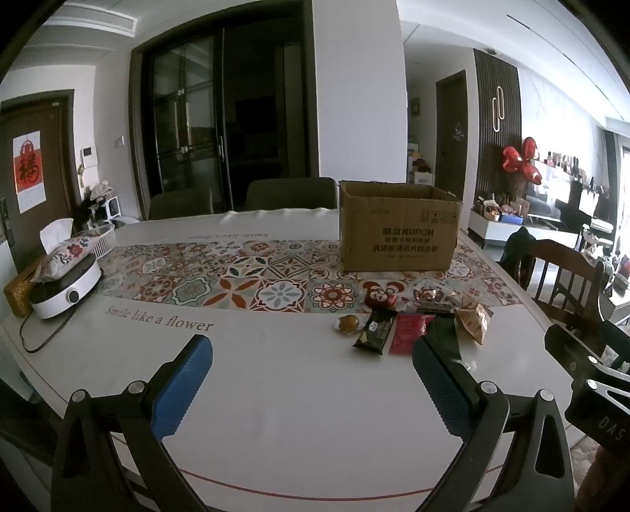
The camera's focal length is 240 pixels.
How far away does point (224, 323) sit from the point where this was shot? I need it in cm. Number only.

34.5

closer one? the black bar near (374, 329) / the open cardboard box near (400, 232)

black bar

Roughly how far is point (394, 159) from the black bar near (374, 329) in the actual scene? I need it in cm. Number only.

144.4

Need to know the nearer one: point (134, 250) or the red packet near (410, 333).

red packet near (410, 333)

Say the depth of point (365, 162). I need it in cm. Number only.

144.9

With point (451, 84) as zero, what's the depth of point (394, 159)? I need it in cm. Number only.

-65.3

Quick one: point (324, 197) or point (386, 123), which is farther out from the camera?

point (386, 123)

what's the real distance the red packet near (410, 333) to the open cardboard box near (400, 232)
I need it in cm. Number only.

19.8

